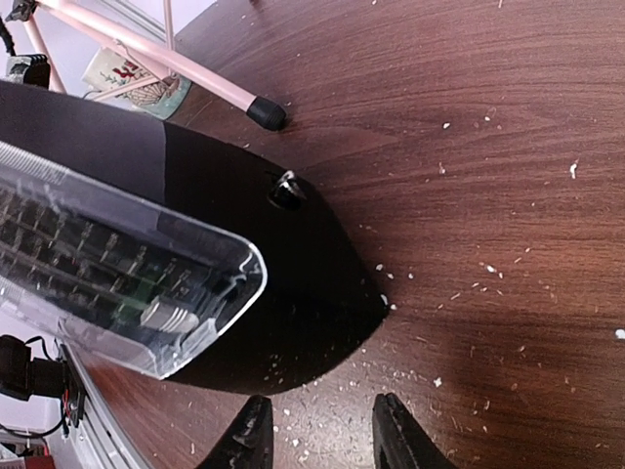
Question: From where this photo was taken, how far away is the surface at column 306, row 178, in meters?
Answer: 0.20 m or so.

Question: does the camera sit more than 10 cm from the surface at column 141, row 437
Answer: Yes.

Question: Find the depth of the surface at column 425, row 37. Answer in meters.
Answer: Close to 0.18 m.

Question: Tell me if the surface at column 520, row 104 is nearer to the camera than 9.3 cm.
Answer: No.

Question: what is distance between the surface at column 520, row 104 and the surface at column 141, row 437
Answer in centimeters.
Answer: Approximately 37 cm.

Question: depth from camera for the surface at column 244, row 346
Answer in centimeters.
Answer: About 11 cm.

